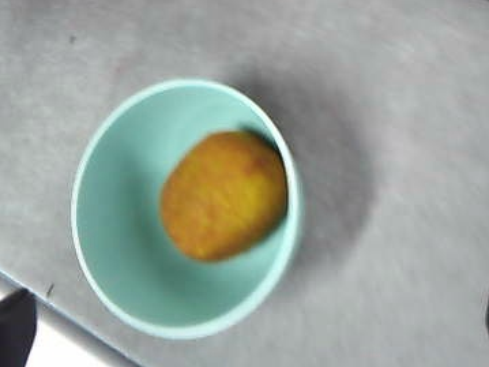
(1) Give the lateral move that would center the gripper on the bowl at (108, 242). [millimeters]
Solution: Roughly 80 millimeters left.
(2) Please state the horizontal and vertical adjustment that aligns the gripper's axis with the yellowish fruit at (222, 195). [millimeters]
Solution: It's 19 millimeters left and 49 millimeters down in the gripper's frame.
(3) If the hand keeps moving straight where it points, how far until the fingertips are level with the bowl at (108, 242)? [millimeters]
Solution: 177 millimeters forward.
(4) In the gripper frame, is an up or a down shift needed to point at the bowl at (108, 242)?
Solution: For pointing at the bowl at (108, 242), the required vertical shift in the gripper's own frame is down.
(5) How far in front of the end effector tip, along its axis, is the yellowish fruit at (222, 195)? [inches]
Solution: Approx. 6.4 inches.
